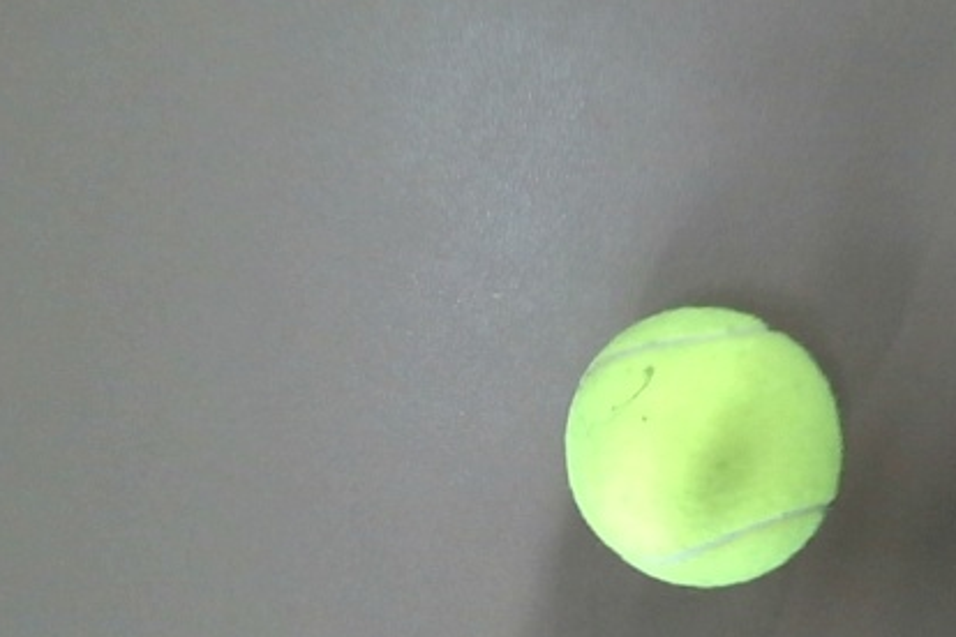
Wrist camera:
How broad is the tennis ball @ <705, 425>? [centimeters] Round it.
roughly 7 cm

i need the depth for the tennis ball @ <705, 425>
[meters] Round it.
About 0.20 m from the camera.

